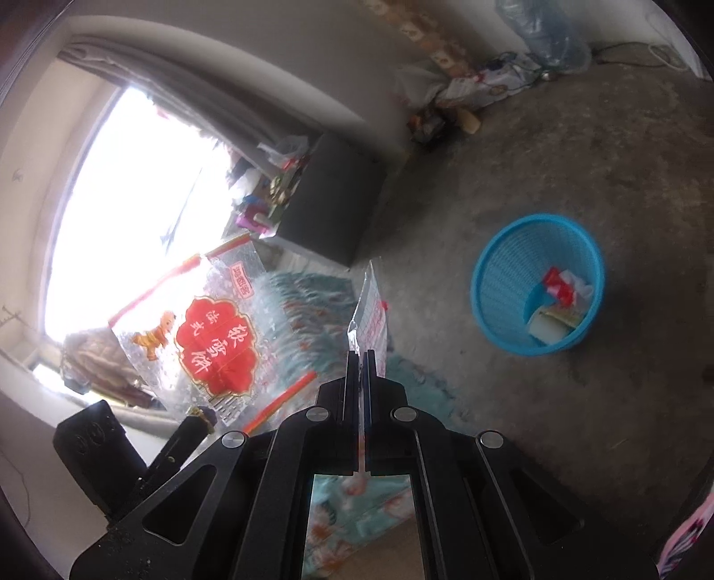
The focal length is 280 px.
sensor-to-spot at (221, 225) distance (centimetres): 226
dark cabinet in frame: Yep
